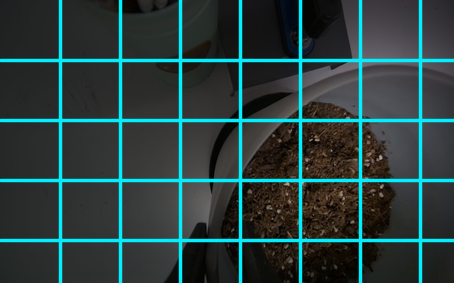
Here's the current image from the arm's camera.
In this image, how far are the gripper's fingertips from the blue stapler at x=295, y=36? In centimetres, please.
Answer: Around 22.3 cm.
